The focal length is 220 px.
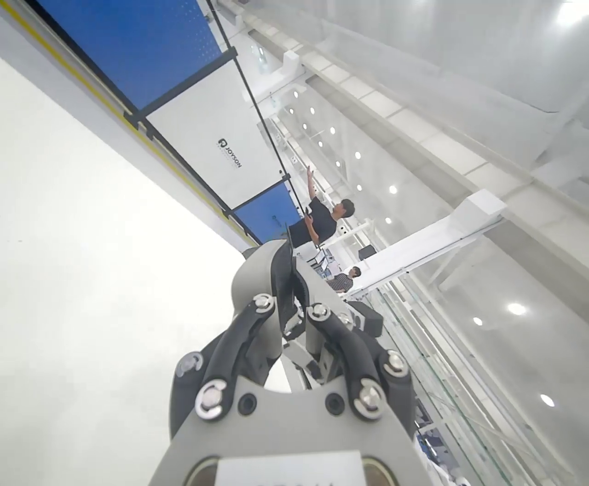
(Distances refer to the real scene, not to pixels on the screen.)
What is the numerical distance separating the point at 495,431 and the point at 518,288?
10.008 ft

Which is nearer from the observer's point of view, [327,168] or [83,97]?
[83,97]

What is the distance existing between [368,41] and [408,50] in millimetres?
944

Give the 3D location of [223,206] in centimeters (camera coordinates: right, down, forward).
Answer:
(-89.3, -65.0, 274.4)

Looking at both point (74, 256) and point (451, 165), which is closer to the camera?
point (74, 256)

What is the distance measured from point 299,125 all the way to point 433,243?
580.6cm

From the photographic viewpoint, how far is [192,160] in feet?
7.071

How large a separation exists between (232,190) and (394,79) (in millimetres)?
3895

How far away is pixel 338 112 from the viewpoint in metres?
5.384

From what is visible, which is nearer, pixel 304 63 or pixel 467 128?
pixel 467 128

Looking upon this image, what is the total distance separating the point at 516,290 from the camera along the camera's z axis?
3392mm

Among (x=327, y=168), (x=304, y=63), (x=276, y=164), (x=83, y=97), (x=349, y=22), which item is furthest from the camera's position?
(x=327, y=168)

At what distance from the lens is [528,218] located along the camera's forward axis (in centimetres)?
291.0

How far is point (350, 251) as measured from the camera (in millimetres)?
5943

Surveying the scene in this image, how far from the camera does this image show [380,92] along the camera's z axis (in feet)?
13.900

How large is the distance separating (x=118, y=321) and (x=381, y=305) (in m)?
5.996

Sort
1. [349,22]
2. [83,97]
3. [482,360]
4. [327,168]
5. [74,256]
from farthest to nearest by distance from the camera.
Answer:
[327,168]
[482,360]
[349,22]
[83,97]
[74,256]

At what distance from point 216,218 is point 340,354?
2633 mm

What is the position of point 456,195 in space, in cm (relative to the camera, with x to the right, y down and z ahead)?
(314.5, -116.2, 392.6)

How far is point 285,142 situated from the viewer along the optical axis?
6.477 m

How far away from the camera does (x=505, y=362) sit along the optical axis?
13.189ft

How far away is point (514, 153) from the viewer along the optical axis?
2942 mm

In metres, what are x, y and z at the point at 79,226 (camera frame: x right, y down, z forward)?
(-0.291, -0.041, 0.280)
